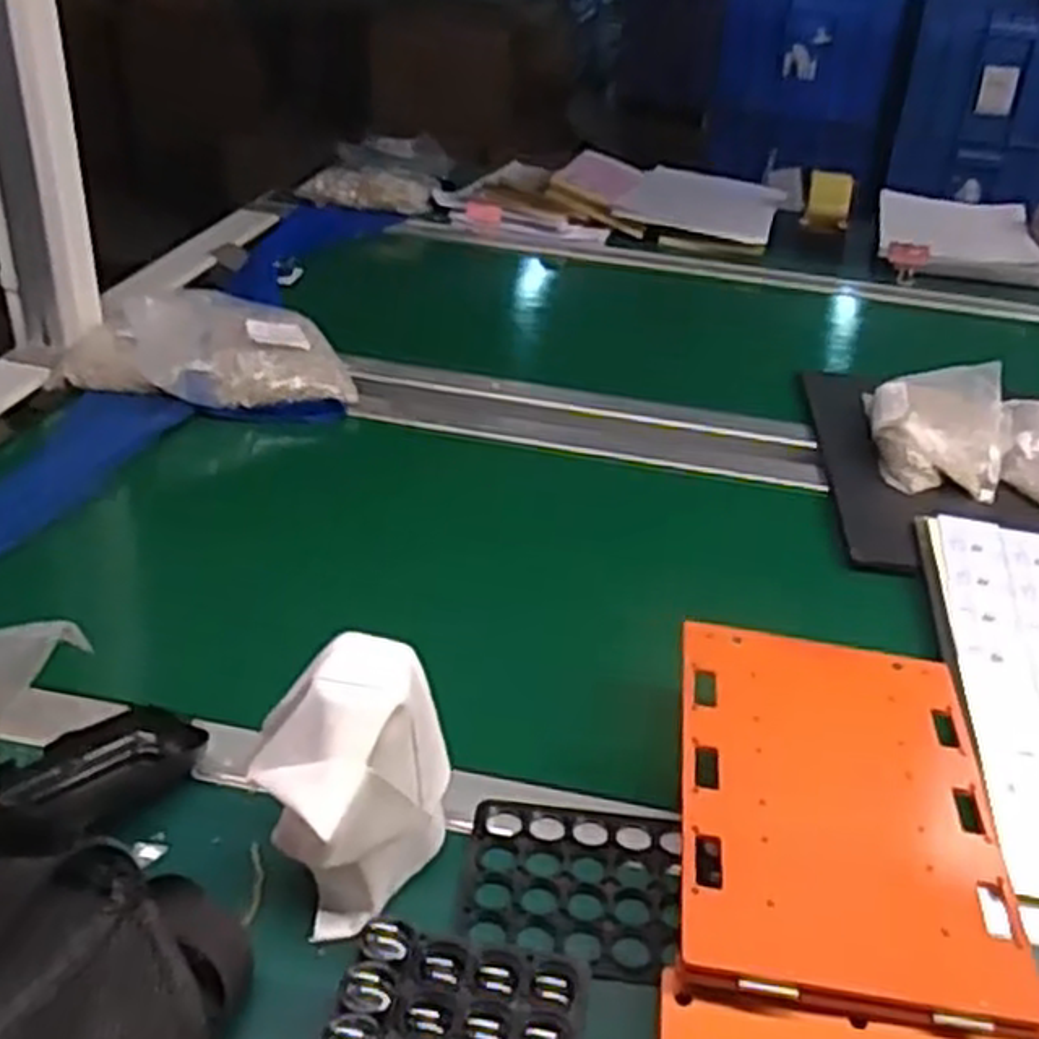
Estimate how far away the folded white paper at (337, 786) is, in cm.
52.1
